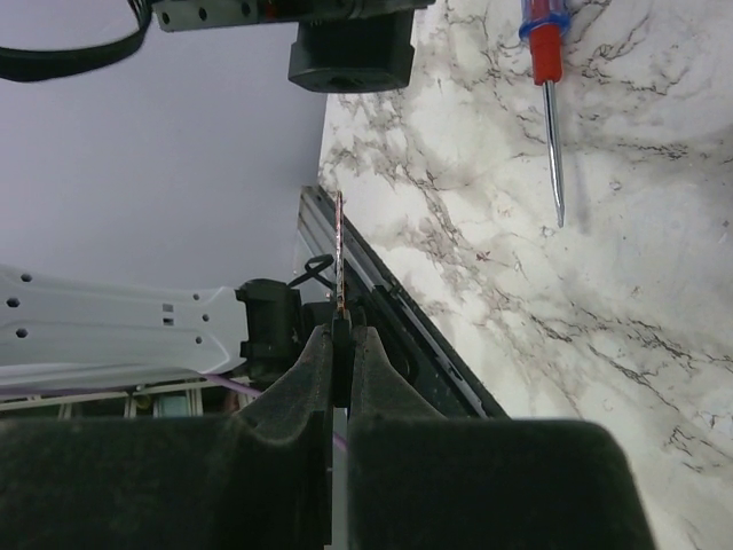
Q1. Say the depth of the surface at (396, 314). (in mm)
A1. 417 millimeters

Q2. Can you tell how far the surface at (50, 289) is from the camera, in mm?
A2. 271 millimeters

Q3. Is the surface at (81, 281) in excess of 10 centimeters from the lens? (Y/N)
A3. Y

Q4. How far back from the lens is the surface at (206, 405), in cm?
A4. 254.3 centimeters

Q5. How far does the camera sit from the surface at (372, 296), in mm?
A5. 456 millimeters

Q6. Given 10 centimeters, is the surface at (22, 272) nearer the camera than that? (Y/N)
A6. N

